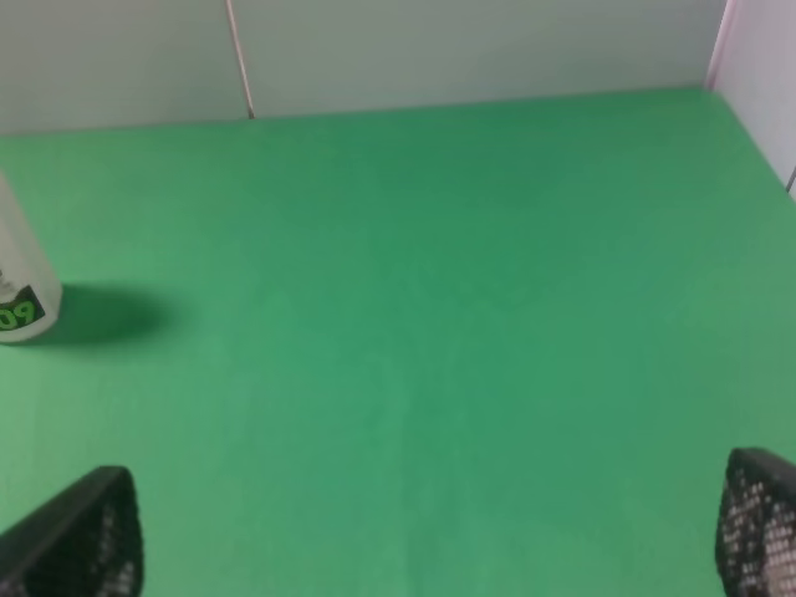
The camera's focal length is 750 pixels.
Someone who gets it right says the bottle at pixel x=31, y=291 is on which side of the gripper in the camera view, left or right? left
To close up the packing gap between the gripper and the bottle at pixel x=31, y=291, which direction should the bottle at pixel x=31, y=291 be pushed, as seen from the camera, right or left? right
